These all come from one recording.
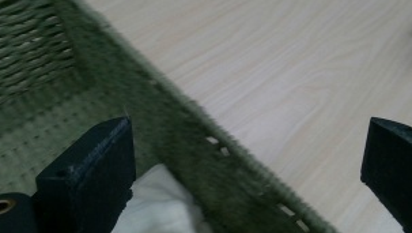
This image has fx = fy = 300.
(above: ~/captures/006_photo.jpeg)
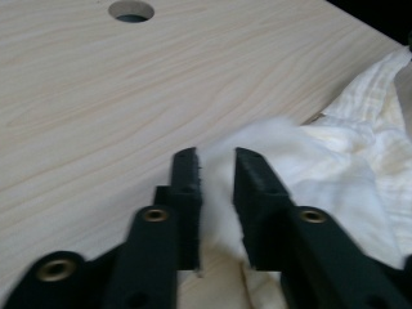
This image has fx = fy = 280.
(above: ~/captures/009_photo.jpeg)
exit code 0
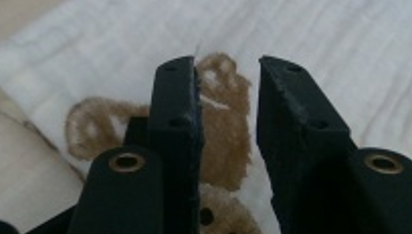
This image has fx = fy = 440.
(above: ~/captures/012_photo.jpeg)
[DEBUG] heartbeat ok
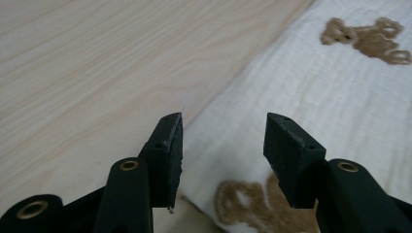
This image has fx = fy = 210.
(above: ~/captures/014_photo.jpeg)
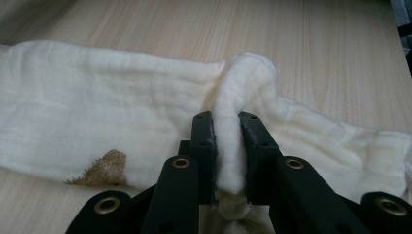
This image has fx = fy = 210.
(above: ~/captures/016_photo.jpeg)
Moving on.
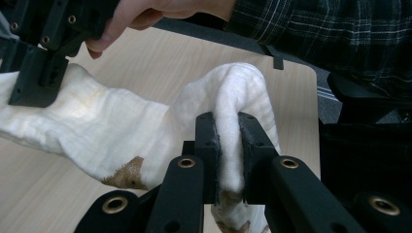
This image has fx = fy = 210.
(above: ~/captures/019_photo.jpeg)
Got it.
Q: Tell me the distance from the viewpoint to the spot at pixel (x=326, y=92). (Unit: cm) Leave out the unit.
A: 130.9
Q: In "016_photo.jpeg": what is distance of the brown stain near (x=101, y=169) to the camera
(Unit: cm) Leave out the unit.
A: 8.7
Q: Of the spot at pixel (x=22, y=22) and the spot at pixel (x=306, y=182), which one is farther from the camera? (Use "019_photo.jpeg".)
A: spot at pixel (x=22, y=22)
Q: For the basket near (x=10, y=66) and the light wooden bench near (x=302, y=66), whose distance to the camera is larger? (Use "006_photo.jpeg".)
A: light wooden bench
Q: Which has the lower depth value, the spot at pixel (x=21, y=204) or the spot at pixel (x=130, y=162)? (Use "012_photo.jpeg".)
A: spot at pixel (x=130, y=162)
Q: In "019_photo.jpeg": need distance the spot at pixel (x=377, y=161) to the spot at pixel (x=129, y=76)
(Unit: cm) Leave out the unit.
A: 50.3
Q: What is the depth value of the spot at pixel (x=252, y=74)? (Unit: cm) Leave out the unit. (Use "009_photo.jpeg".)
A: 26.8
